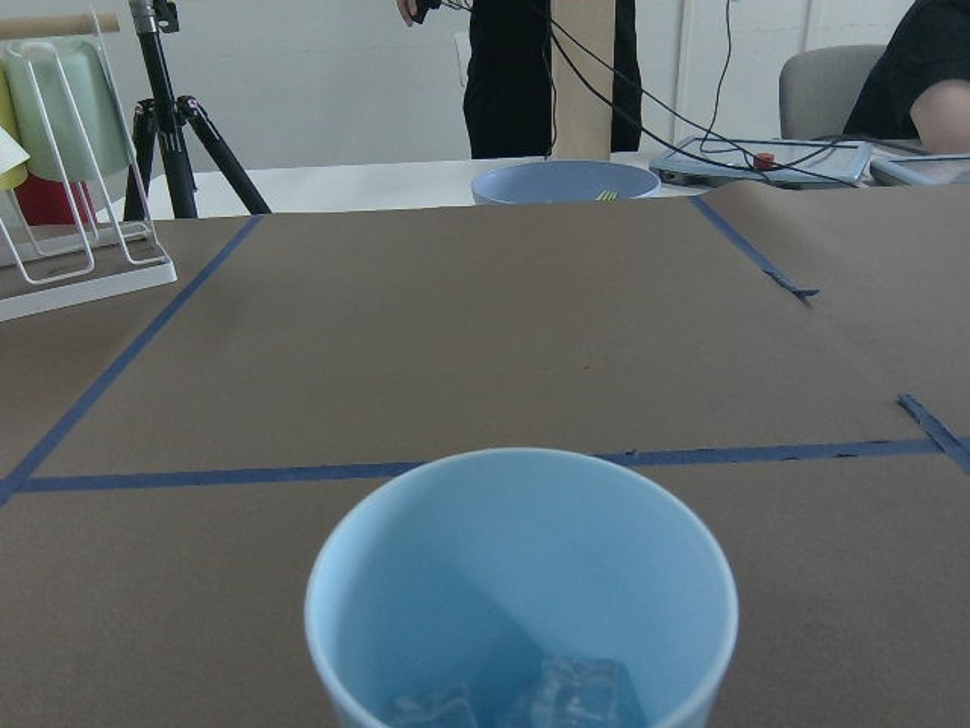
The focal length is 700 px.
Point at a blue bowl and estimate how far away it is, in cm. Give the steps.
Location: (553, 181)
Edges: (471, 185), (656, 176)
Size in pixels = sqrt((656 - 471)^2 + (185 - 176)^2) = 185 px
True size: about 19.5 cm
Depth = focal length * true size / size in pixels = 700 * 19.5 / 185 = 73.8 cm
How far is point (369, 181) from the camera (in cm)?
116.5
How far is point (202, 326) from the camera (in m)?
0.437
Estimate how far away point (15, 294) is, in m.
0.482
